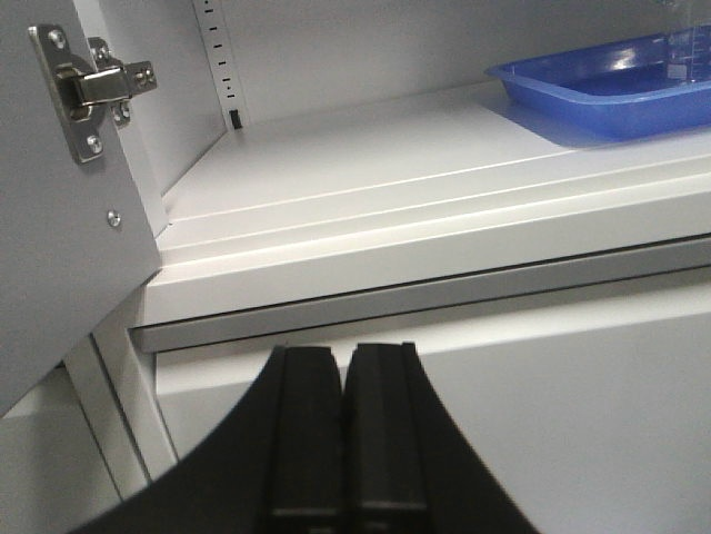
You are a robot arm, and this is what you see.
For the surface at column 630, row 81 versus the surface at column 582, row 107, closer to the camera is the surface at column 582, row 107.
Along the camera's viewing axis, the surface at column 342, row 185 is three hundred eighty millimetres out.
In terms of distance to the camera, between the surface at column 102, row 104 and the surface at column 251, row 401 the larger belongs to the surface at column 102, row 104.
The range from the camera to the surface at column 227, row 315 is three hundred four millimetres.
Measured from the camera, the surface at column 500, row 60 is six hundred eighty-three millimetres away.
